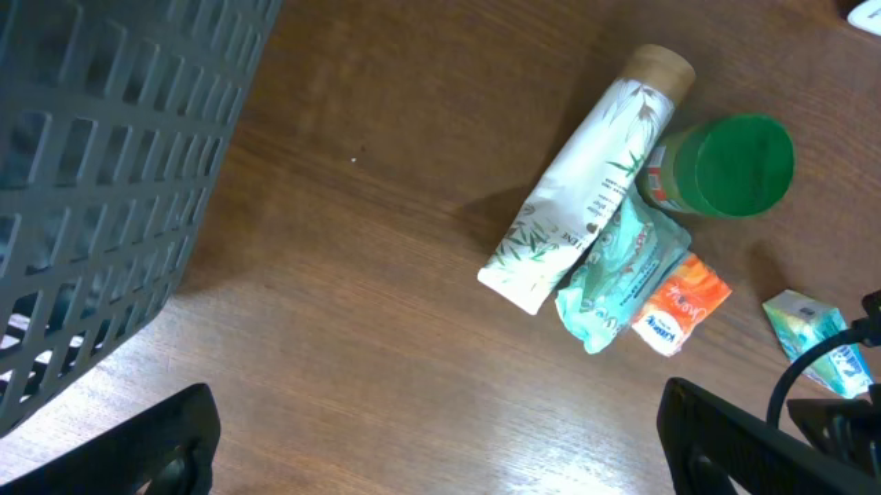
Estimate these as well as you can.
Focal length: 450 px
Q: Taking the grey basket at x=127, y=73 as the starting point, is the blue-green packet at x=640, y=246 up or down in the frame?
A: down
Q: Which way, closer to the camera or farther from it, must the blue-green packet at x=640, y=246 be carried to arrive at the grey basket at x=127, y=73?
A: closer
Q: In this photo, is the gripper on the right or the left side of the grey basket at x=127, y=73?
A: right
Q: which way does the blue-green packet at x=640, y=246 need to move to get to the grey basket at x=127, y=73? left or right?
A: left
